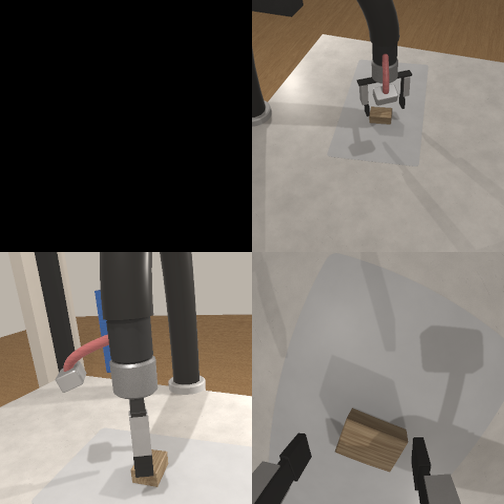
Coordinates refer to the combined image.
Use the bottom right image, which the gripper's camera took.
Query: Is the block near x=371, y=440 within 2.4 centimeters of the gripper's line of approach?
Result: Yep.
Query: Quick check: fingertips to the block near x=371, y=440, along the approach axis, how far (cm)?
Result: 1.5
